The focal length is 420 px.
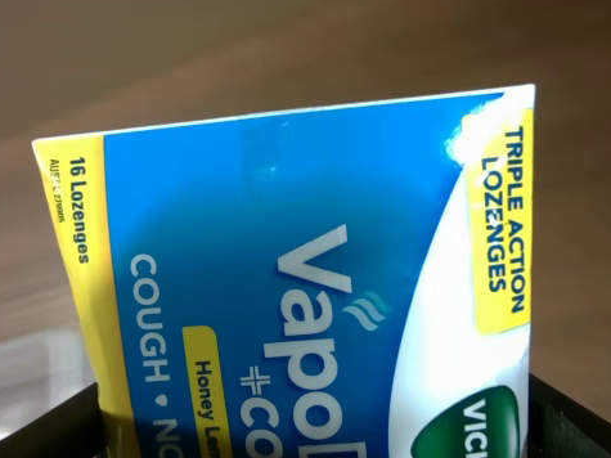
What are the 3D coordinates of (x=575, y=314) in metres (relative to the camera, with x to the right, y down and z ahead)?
(0.175, 0.055, 0.257)

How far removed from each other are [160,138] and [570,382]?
282 mm

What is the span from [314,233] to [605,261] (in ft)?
0.892

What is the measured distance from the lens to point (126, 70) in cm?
48.9

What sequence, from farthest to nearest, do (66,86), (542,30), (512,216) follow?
(66,86) → (542,30) → (512,216)

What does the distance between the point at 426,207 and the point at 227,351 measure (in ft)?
0.133

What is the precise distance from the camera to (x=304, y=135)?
0.224 feet

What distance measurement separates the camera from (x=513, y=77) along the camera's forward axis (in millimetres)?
319

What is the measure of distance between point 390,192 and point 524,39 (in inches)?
13.34

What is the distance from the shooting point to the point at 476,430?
69mm

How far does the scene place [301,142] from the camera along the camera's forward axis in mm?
68

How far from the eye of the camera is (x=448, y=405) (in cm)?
6.9

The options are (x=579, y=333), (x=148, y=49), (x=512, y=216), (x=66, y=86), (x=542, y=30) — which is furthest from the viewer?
(x=66, y=86)

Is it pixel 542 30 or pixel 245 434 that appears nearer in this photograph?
pixel 245 434

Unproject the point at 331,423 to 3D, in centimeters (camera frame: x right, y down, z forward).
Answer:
(0.4, 3.3, 7.1)

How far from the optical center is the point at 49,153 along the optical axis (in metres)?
0.071

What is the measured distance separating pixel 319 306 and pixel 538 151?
11.48 inches

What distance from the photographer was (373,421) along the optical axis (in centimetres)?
7.0

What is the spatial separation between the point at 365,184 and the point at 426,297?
0.021 m

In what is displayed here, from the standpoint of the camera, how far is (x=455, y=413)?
0.226ft

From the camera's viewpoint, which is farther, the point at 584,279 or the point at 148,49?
the point at 148,49

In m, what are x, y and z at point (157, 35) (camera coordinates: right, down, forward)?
(-0.158, -0.208, 0.455)

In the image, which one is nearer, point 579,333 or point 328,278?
point 328,278
